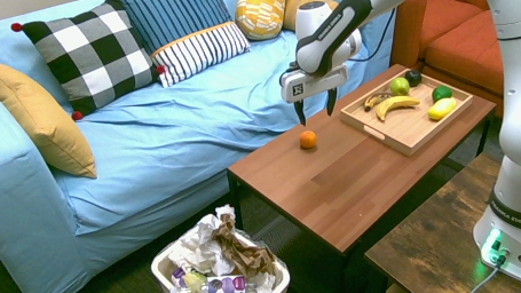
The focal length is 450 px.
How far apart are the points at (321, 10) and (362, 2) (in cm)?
20.7
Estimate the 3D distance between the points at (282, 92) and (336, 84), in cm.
15.8
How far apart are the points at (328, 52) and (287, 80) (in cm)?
21.2
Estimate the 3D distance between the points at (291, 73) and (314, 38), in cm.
20.3
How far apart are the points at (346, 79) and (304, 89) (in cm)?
13.6
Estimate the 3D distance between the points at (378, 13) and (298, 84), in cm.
34.6
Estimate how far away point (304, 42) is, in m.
1.023
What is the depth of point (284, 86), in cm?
118.5
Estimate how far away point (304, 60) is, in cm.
103.0
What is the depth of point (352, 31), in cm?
94.7
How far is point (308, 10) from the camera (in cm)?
108.9
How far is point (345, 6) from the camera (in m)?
0.924
